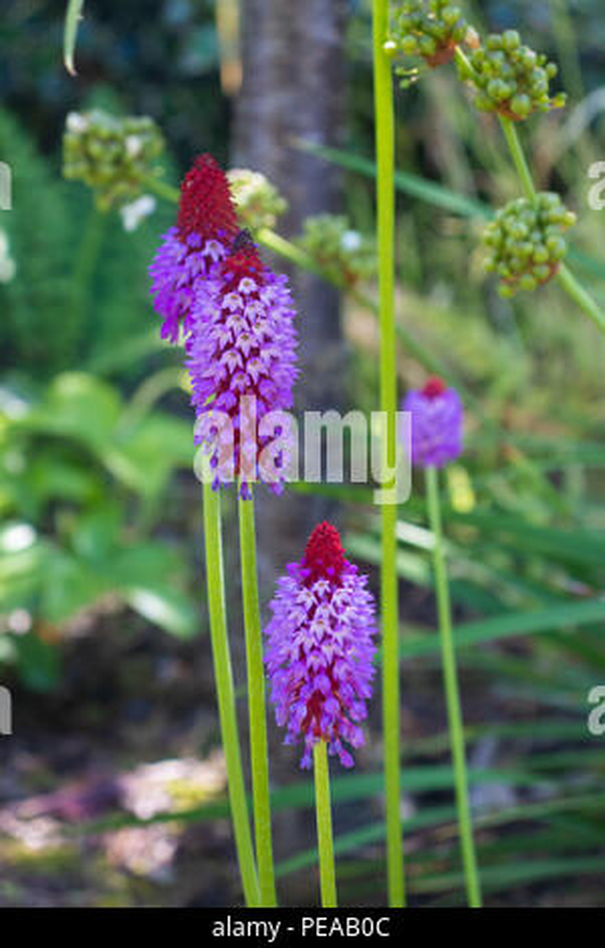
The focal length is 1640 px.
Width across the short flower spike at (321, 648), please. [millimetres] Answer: 34
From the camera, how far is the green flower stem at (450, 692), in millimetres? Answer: 684
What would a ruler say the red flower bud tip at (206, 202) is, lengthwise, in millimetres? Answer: 27
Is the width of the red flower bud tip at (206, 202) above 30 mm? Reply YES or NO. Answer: NO
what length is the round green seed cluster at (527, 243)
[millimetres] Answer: 41
